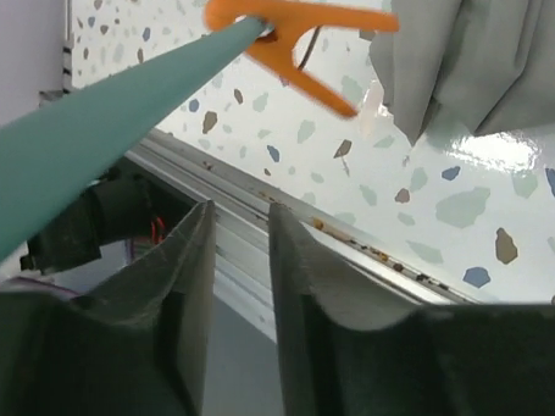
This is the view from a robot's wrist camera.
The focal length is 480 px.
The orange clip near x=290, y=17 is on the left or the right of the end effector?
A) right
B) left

A

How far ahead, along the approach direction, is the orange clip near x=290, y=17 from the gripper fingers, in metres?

0.020 metres

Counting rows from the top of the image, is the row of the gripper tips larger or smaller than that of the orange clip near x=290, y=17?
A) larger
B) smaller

A

